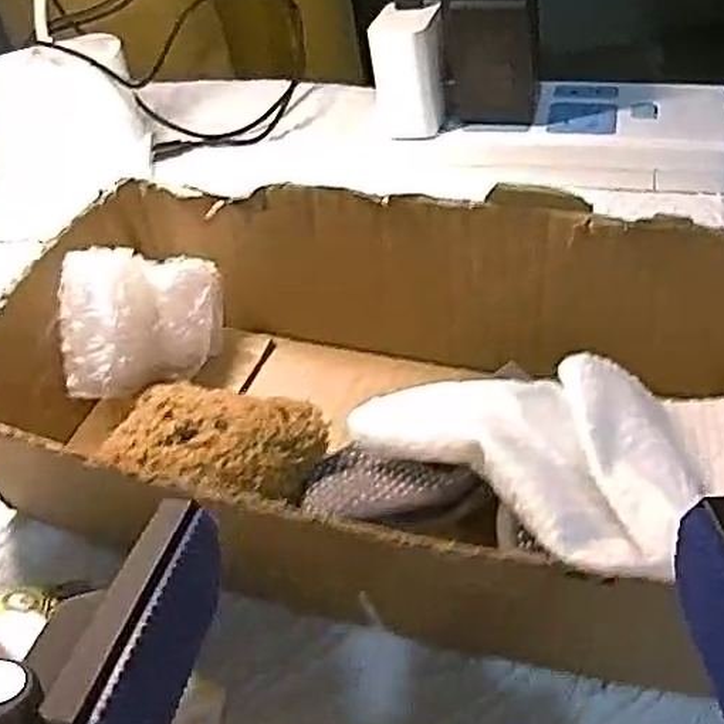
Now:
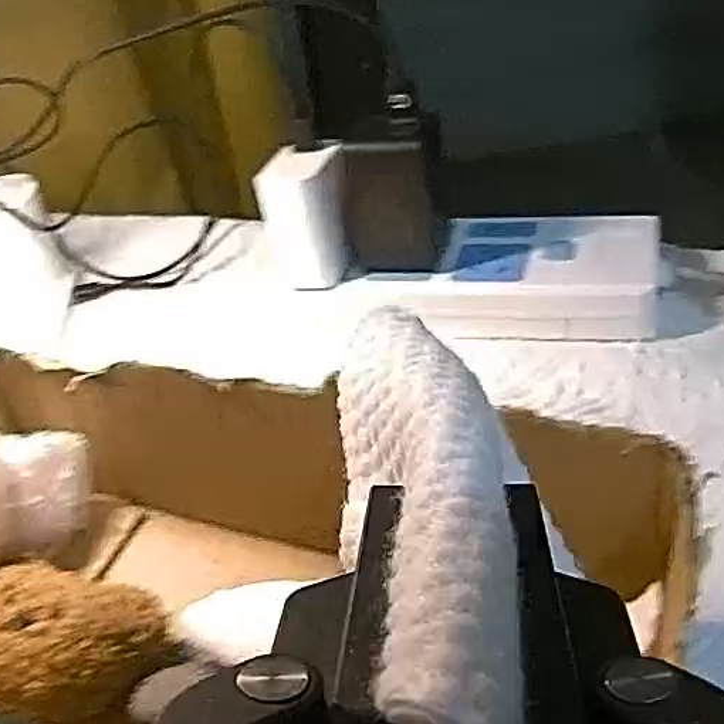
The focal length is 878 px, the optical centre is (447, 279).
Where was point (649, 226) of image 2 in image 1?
[722, 95]
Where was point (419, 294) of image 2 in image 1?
[515, 145]
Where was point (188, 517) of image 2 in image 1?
[320, 343]
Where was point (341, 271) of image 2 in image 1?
[441, 122]
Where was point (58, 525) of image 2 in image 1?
[197, 349]
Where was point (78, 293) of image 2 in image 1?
[158, 151]
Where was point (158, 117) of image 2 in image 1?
out of view
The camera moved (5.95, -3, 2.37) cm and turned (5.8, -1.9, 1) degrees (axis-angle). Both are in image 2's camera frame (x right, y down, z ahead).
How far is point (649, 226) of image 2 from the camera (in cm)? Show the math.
Same point in image 1: (722, 95)
Lens distortion: too large to triangulate
Depth by eye ~ 41.8 cm
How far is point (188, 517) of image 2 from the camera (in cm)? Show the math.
Same point in image 1: (320, 343)
Lens distortion: too large to triangulate
Depth by eye ~ 31.1 cm
